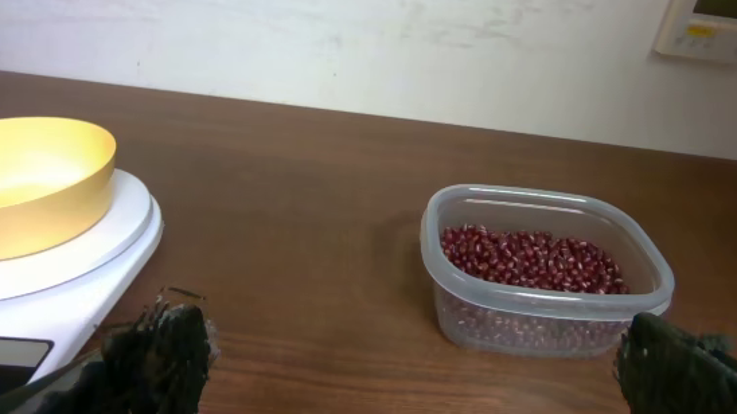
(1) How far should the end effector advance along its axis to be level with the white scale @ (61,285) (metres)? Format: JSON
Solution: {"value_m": 0.139}
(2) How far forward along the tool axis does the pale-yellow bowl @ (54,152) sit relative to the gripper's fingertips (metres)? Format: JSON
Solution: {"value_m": 0.225}
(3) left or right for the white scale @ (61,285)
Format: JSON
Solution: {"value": "left"}
